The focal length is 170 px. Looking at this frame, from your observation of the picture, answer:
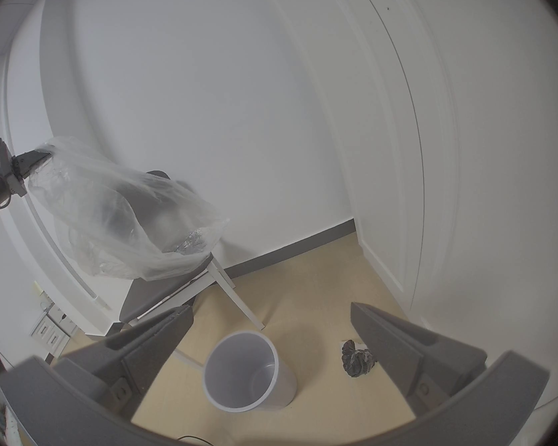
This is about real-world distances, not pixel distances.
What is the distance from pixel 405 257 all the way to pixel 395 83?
38.8cm

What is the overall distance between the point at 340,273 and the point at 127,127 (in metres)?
1.30

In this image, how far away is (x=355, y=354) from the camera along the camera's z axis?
1.166ft

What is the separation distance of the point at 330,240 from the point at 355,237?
14.6 centimetres

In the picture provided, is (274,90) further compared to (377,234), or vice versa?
(274,90)

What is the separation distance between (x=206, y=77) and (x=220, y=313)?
1171mm

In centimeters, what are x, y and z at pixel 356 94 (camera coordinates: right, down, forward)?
(16.9, -27.4, 30.1)

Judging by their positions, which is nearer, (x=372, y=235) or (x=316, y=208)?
(x=372, y=235)

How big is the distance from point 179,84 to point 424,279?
1.11 metres

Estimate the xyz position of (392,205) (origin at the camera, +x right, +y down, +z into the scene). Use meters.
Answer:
(0.272, -0.042, 0.369)

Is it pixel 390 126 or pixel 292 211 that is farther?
pixel 292 211

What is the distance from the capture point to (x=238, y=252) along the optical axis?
39.09 inches

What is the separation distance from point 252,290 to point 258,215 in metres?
0.42

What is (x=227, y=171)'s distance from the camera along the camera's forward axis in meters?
0.79

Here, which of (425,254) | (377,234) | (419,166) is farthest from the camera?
(377,234)

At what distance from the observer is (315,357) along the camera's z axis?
1.667 feet

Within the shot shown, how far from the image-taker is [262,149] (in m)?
0.76

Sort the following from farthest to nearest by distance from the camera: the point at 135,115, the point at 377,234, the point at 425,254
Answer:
1. the point at 135,115
2. the point at 377,234
3. the point at 425,254

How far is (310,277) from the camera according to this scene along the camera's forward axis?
33.40 inches

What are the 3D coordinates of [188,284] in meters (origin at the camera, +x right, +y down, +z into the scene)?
(-0.290, 0.200, 0.494)

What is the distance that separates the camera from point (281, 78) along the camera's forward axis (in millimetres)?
615

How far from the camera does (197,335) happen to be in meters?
0.76

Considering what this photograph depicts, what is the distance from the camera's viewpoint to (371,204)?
490 millimetres
